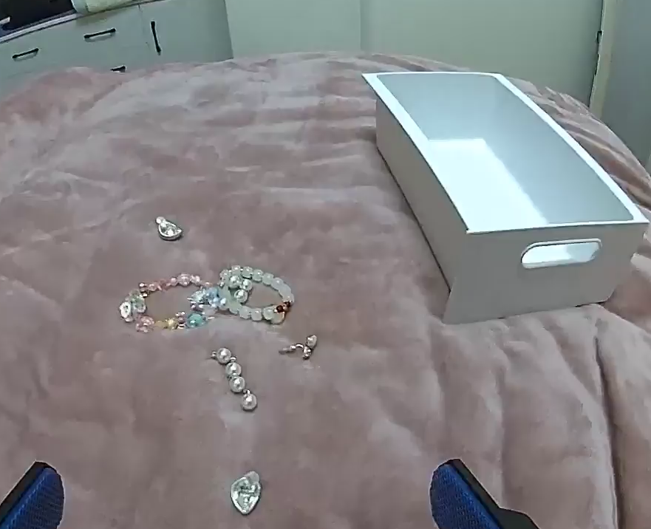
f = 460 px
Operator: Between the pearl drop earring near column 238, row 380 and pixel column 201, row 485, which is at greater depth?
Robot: The pearl drop earring near column 238, row 380.
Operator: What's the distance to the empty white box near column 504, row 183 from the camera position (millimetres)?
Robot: 517 millimetres.
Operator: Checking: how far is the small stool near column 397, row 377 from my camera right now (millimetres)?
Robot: Not in view.
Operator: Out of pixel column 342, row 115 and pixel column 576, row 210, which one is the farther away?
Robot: Pixel column 342, row 115.
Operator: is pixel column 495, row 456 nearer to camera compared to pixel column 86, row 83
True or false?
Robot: True.
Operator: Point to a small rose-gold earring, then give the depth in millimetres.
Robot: column 304, row 347, 349 millimetres
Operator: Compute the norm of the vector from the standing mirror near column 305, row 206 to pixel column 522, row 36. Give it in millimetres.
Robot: No standing mirror in view.
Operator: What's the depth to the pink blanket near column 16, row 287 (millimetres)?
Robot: 366 millimetres.
